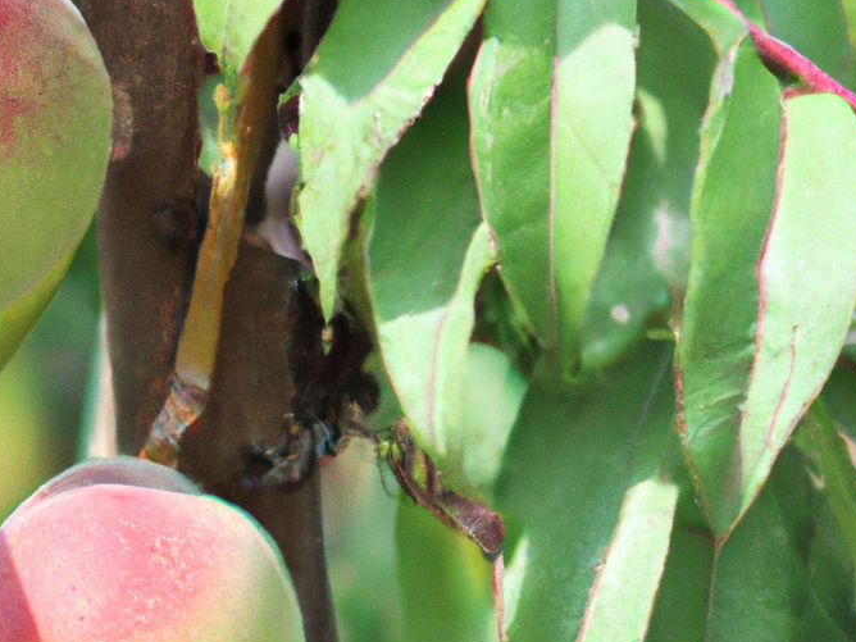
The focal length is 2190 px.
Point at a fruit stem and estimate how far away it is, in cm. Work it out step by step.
Location: (221, 241)
Endpoints: (169, 465), (276, 17)
Span in pixels = sqrt((276 - 169)^2 + (465 - 17)^2) = 461 px
Actual span ≈ 6.7 cm
Distance = focal length * actual span / span in pixels = 2190 * 6.7 / 461 = 31.8 cm
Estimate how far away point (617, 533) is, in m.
0.284
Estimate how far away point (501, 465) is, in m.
0.292
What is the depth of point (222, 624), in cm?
29.6
